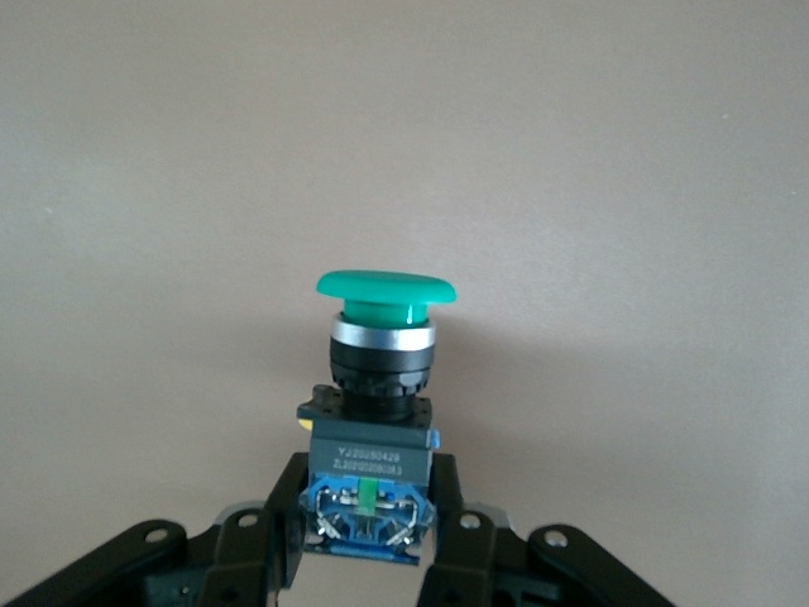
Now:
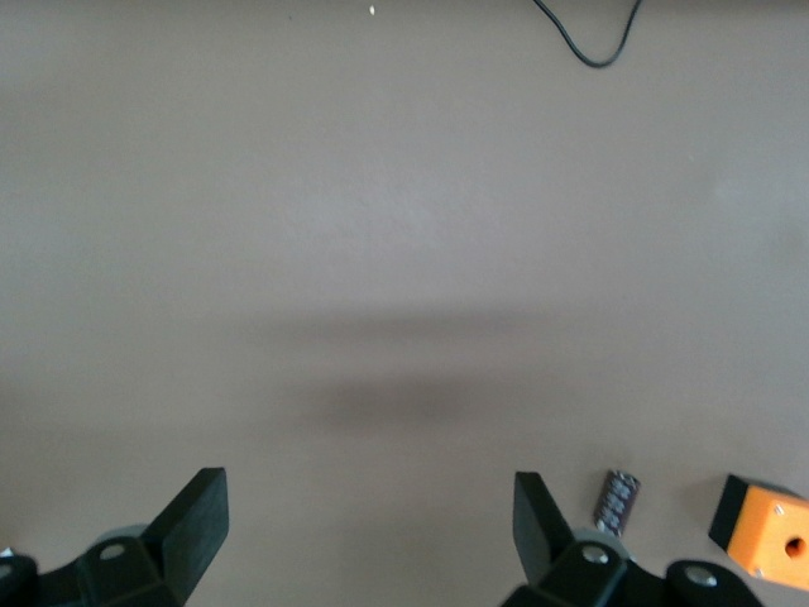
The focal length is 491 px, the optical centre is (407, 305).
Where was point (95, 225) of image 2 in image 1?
[285, 223]
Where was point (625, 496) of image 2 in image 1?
out of view
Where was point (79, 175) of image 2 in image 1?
[277, 136]
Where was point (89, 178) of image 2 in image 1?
[292, 144]
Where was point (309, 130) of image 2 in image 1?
[698, 111]
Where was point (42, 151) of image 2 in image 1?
[230, 91]
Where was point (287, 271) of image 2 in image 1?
[607, 359]
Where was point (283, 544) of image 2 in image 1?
out of view
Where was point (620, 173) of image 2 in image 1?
out of view
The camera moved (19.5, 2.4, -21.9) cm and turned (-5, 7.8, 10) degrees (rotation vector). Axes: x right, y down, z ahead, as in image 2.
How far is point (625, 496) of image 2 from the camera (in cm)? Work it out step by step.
Same point in image 1: out of view, so can't triangulate
Depth: about 50.0 cm
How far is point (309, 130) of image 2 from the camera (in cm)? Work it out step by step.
Same point in image 1: (698, 111)
Lens distortion: small
Corrected for the turn = (698, 111) rotated by (5, -7.8, -10) degrees = (584, 32)
Disparity in x = 584 - 309 = 275 px
Pixels from centre = 584 - 407 = 177 px
Depth = (focal length * move right - pixels from centre * move ahead) / disparity = (491 * 19.5 - 177 * (-21.9)) / 275 = (9574.5 - (-3876.3)) / 275 = 13450.8 / 275 = 48.9 cm
